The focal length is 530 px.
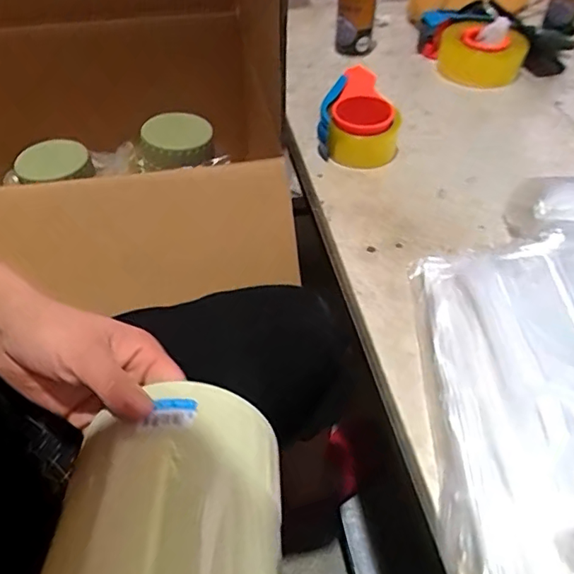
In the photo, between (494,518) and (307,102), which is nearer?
(494,518)

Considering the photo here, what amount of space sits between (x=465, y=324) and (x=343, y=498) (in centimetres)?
48.8

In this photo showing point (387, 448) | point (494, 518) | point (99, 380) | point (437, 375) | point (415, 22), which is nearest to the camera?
point (99, 380)

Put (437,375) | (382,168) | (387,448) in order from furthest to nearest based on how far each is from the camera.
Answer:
(387,448) > (382,168) > (437,375)

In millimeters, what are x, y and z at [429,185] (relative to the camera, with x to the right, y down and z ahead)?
(187, -133, 693)

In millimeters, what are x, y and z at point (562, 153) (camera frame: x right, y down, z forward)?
(344, -167, 660)

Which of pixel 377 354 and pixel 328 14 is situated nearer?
pixel 377 354

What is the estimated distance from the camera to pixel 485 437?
0.395 meters

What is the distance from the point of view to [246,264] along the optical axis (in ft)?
2.444

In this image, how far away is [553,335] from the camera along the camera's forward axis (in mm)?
438

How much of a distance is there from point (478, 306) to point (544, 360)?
0.242 ft

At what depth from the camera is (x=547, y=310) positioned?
0.451 meters

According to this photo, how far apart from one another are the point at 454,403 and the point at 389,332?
103mm

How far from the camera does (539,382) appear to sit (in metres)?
0.406

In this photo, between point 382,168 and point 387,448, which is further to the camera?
point 387,448

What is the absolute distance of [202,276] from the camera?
822 mm

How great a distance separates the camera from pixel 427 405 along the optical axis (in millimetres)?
441

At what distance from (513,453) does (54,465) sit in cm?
35.5

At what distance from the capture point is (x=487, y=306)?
46.4 centimetres

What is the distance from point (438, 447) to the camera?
41.8 cm

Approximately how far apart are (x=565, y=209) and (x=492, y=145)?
0.216 metres

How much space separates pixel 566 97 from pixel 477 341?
537mm

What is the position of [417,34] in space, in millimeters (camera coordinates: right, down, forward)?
(247, -479, 1000)
